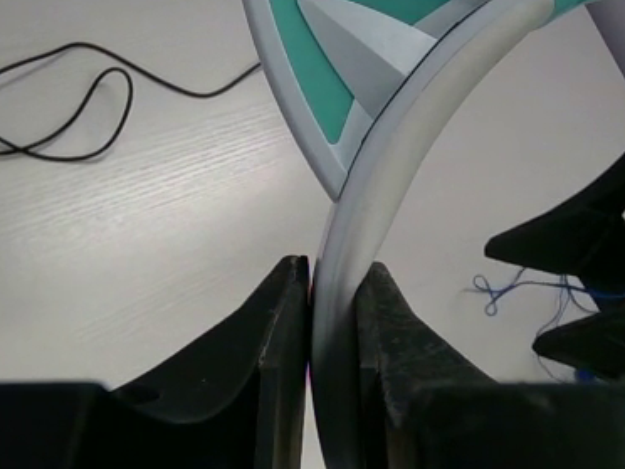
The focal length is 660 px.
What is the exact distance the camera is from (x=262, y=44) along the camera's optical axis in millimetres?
125

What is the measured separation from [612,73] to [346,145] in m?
0.79

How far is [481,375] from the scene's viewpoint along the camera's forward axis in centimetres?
8.2

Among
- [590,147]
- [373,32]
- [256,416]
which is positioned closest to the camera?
[256,416]

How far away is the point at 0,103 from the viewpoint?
504 mm

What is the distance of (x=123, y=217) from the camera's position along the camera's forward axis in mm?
520

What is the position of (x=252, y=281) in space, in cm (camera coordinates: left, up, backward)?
(4.8, -3.8, -54.8)

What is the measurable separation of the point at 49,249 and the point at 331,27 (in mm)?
421

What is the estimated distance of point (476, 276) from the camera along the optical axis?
0.64m

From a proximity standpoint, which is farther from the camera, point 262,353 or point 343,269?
point 343,269

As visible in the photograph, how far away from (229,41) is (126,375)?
301 mm

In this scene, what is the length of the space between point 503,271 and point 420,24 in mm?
559

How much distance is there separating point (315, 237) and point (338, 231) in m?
0.46

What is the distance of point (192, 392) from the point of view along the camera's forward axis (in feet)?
0.26

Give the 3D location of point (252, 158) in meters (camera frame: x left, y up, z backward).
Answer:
(0.051, 0.066, -0.574)

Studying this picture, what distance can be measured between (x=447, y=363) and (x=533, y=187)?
25.59 inches

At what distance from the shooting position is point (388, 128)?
4.77 inches

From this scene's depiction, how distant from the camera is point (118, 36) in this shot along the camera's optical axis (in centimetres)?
55.3

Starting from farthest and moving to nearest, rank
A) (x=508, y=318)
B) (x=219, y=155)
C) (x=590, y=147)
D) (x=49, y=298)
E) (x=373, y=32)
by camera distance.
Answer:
(x=590, y=147), (x=508, y=318), (x=219, y=155), (x=49, y=298), (x=373, y=32)

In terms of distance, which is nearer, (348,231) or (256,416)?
(256,416)

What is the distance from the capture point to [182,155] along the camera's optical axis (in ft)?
1.80

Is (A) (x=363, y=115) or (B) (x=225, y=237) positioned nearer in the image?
(A) (x=363, y=115)

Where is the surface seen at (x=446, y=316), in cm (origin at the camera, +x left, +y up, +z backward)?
(-12.5, -7.6, -61.1)
